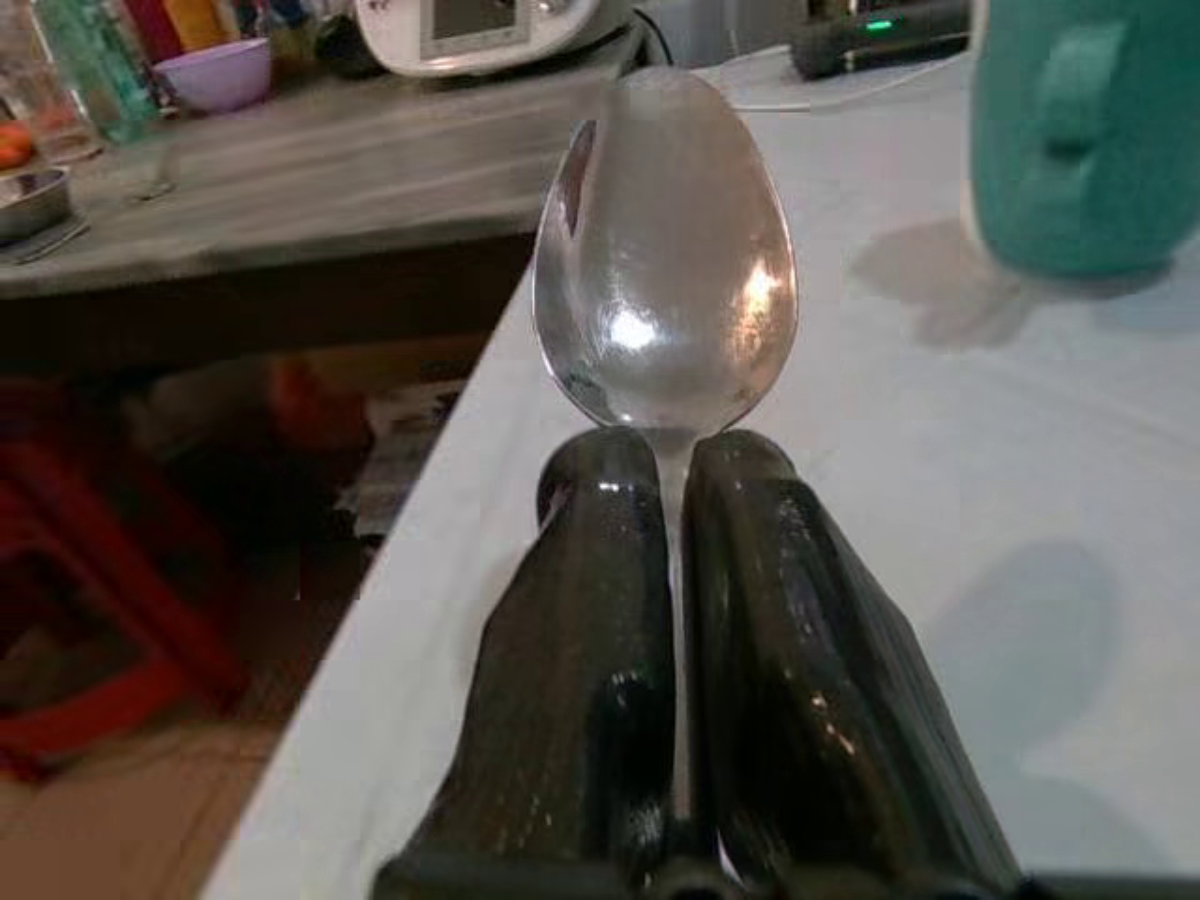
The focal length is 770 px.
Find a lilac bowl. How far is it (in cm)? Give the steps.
Pixel: (218, 79)
Edges: (175, 90), (270, 66)
Apparent size = √((270 − 175)² + (90 − 66)²) = 98 px
True size ≈ 11.5 cm
Depth = focal length × true size / apparent size = 770 × 11.5 / 98 = 90.4 cm
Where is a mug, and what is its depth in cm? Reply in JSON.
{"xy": [1084, 94], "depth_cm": 21.5}
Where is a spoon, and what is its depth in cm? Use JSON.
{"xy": [664, 267], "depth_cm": 12.0}
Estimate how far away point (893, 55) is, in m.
0.56
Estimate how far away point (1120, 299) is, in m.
0.26
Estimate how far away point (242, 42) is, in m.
1.02
